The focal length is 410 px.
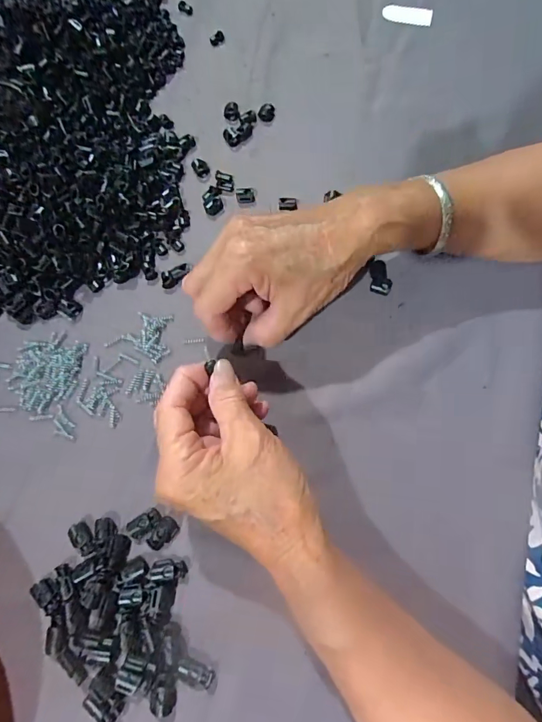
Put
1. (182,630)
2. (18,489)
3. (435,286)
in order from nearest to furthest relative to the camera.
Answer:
(182,630), (18,489), (435,286)

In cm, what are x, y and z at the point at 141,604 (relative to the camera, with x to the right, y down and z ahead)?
(-7.9, 14.9, 25.3)

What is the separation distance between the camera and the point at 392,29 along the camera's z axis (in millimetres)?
419

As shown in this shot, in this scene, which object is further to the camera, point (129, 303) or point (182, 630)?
point (129, 303)

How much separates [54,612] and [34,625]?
3.4cm

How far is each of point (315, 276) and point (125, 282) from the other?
16.3cm

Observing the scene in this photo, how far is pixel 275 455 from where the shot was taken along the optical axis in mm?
220

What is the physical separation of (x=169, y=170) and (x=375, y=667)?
1.242 feet

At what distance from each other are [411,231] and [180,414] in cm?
18.3

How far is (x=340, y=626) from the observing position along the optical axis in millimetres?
196

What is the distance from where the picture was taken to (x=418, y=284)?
32.1cm

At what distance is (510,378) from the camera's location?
294 mm

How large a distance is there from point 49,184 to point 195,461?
266mm

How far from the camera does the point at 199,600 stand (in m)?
0.253

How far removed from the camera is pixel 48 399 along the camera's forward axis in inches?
11.82

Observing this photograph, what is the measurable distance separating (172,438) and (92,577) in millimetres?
113

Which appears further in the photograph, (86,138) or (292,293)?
(86,138)

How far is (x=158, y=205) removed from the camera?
350mm

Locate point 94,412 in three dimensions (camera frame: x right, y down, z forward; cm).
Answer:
(-12.5, 3.7, 29.7)

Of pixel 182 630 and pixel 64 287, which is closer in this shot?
pixel 182 630

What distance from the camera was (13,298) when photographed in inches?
12.76

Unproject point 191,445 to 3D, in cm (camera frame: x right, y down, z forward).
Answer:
(-4.3, 4.6, 22.6)

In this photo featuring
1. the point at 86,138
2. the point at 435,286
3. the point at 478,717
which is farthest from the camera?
the point at 86,138
